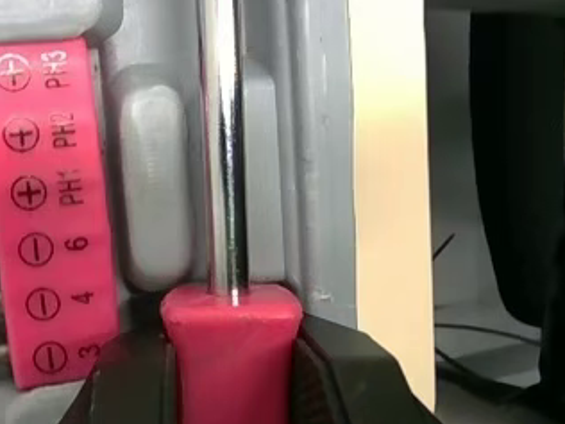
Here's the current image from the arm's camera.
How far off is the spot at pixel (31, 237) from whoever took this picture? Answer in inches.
3.5 in

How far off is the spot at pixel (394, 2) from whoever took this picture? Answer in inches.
4.4 in

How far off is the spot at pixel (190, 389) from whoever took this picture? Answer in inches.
3.4 in

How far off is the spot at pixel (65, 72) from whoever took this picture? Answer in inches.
3.5 in

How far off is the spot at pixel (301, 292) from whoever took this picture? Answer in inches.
4.1 in

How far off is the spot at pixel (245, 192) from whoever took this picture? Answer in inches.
3.9 in

